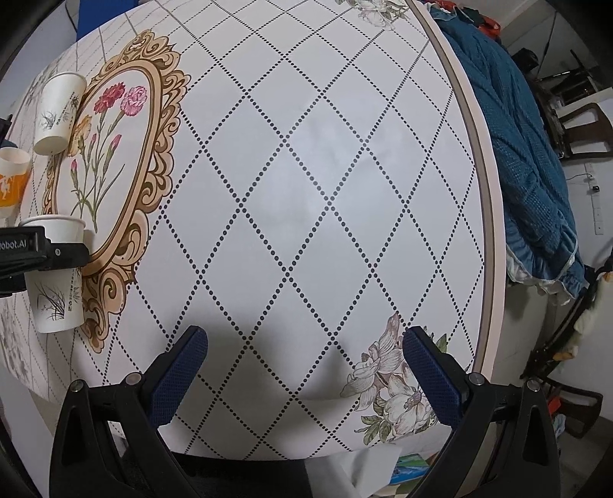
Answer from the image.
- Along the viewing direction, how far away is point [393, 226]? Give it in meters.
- About 0.178 meters.
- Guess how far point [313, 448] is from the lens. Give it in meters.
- About 0.177 meters.
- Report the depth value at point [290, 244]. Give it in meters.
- About 0.170 meters.
